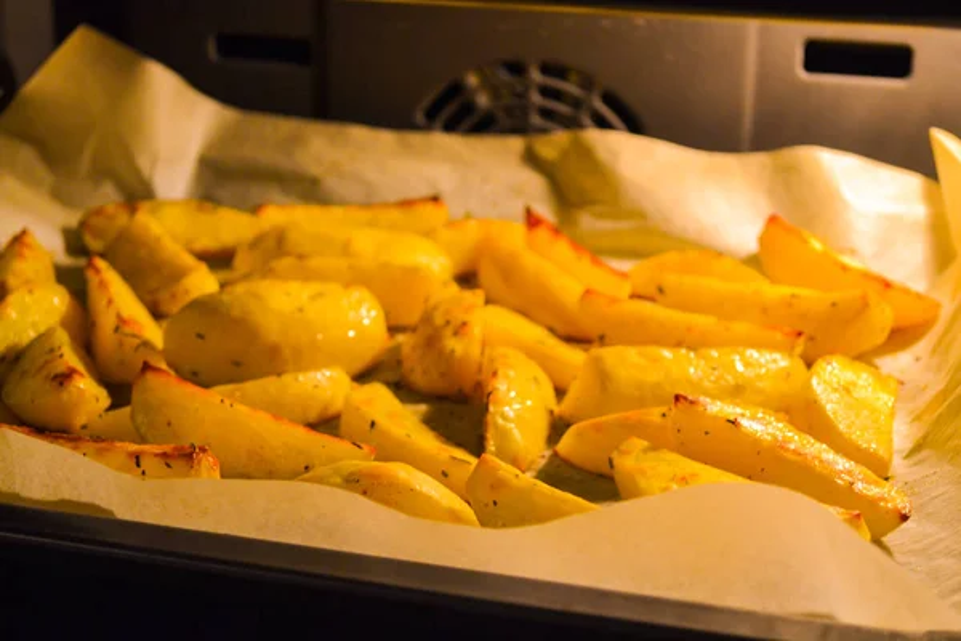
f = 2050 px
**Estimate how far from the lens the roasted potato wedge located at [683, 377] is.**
62.8 centimeters

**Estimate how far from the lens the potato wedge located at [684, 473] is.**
56.9 centimeters

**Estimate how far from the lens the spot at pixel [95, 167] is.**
80.1 centimeters

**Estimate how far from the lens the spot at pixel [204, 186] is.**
80.8 centimeters

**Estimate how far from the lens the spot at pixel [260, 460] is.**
59.1 centimeters

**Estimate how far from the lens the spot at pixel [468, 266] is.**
74.6 centimeters

